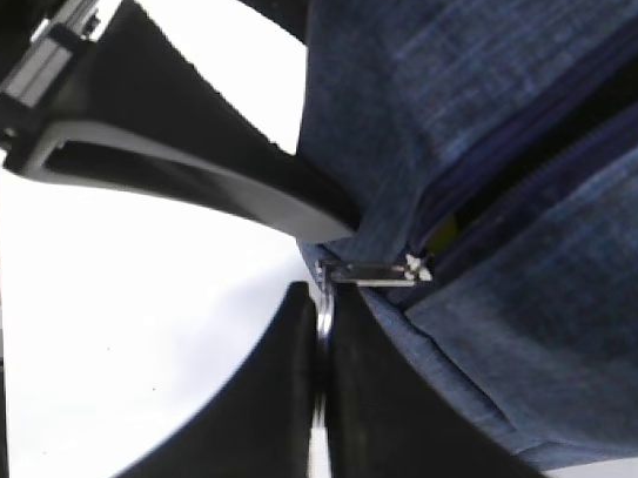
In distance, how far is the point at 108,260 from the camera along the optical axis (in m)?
0.277

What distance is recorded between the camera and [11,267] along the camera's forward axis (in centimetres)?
27.7

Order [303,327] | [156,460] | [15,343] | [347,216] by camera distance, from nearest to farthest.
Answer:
[156,460] → [303,327] → [347,216] → [15,343]

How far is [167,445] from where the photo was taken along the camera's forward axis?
0.068 m

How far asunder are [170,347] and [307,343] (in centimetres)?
18.4

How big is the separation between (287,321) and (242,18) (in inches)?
10.09

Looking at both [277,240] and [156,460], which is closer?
[156,460]

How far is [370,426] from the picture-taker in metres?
0.071

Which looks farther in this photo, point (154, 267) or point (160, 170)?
point (154, 267)

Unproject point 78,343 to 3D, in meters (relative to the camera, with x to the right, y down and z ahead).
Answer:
(-0.108, 0.047, 0.265)

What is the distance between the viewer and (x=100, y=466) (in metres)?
0.248

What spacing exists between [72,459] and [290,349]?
201mm

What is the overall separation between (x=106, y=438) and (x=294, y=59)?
20.3cm

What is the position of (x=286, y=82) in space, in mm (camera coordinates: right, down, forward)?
(-17, -83, 300)

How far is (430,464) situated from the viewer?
63mm

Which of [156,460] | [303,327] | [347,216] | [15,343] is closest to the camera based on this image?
[156,460]

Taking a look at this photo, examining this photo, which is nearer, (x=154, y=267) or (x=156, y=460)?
(x=156, y=460)

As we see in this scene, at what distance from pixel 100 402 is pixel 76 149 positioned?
156mm

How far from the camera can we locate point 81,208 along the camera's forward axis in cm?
28.5

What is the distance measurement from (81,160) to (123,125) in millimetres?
31

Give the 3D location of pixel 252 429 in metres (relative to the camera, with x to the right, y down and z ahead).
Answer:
(-0.008, 0.023, 0.071)

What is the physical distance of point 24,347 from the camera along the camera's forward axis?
0.869 feet

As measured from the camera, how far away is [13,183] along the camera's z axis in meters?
0.291
